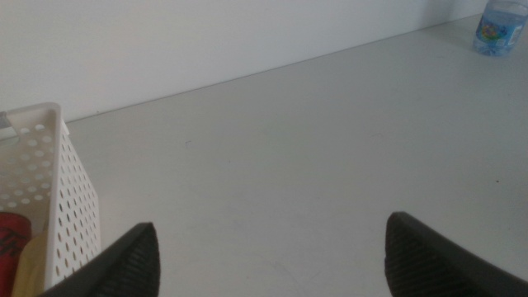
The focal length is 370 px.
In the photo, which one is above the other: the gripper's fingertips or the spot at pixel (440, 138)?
The spot at pixel (440, 138)
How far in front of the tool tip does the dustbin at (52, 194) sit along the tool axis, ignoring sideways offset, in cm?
18 cm
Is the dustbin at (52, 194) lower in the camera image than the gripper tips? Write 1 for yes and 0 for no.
0
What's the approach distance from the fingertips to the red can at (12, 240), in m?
0.22 m
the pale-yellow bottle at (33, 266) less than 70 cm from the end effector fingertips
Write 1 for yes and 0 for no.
1
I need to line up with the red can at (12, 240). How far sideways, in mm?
Left by 259 mm
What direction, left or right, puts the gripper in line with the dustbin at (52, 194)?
Left
